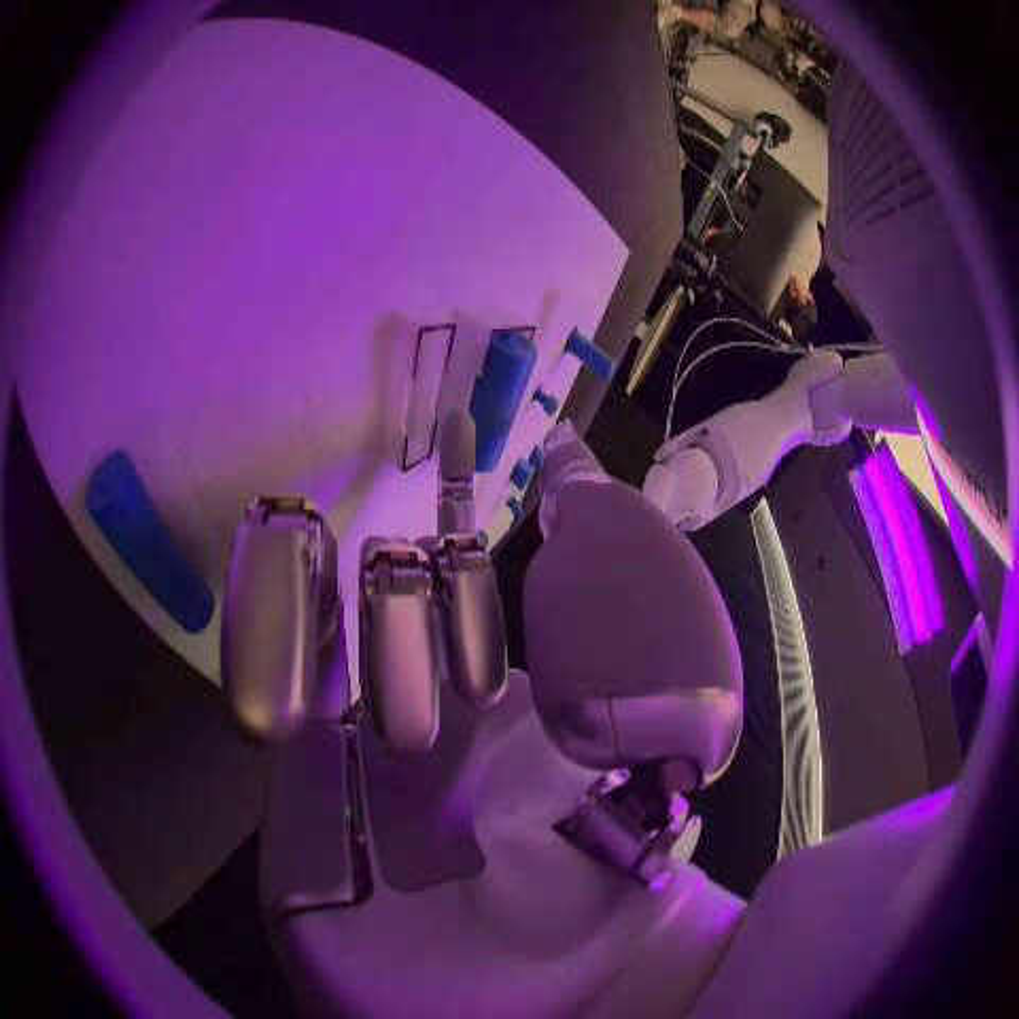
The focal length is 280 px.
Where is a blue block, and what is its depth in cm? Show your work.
Pixel: (504, 391)
Opposite edges: (475, 389), (521, 405)
Span in pixels = √((521 − 475)² + (405 − 389)²) = 49 px
True span ≈ 2.4 cm
Depth = focal length × true span ÷ span in pixels = 280 × 2.4 ÷ 49 = 13.7 cm
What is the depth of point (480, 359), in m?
0.13
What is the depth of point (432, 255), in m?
0.09
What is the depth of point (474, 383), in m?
0.14
